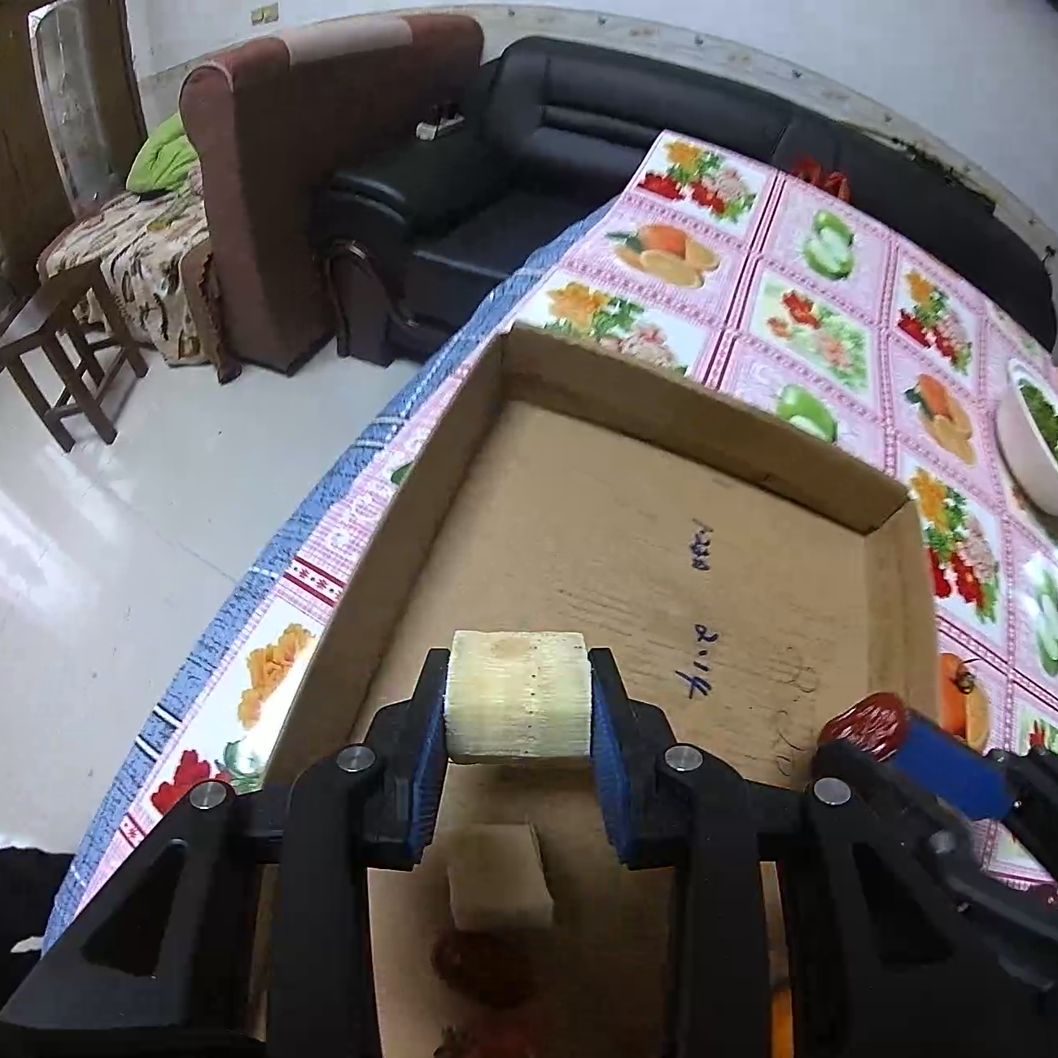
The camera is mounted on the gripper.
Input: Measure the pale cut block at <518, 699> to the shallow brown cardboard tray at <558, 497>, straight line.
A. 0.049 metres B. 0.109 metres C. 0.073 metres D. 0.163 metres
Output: B. 0.109 metres
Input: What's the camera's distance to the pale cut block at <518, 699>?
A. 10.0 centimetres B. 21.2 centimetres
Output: A. 10.0 centimetres
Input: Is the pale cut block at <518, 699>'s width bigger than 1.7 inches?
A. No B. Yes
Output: A. No
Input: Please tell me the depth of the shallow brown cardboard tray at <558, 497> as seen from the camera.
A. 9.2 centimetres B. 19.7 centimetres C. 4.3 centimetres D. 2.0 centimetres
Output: B. 19.7 centimetres
